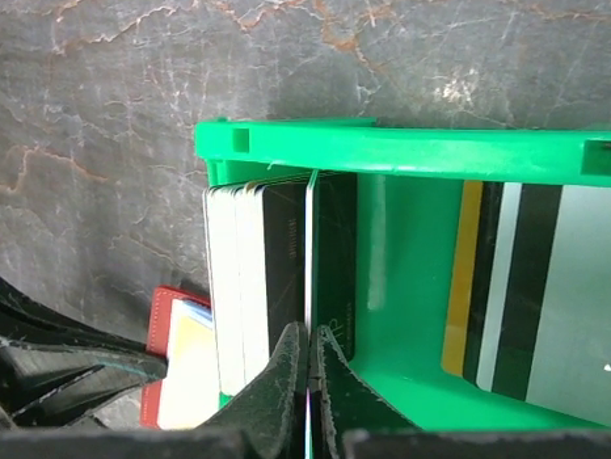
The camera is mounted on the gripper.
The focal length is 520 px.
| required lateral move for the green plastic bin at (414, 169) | right |
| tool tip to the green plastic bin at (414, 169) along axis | 1.4 cm |
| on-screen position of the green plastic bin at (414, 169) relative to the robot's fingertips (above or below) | above |
